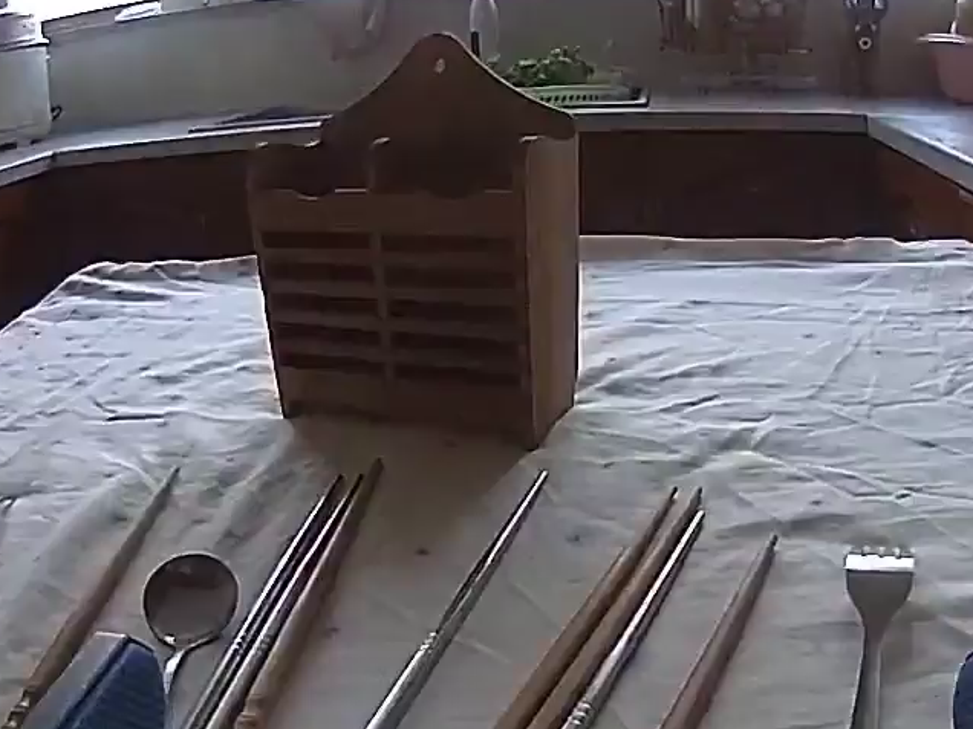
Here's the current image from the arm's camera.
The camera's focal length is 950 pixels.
Operator: From which side of the photo should a sideways-moving cover start so that the thin metal utensil at (x=397, y=702) stays visible longer than the spoon at (x=193, y=598), left or right?
Robot: left
Operator: Does the spoon at (x=193, y=598) sit sideways between the thin metal utensil at (x=397, y=702) and the image's right edge?
Robot: no
